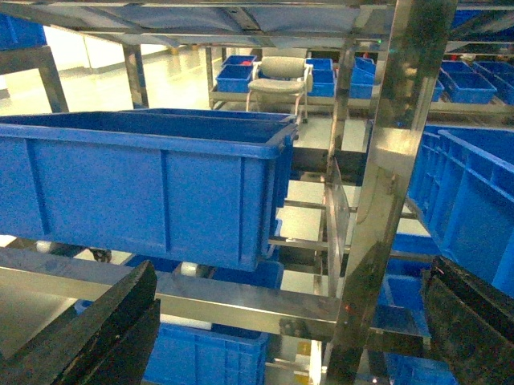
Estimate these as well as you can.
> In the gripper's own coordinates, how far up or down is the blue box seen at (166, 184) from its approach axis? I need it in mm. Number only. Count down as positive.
121
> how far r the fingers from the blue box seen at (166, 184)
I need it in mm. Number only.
341
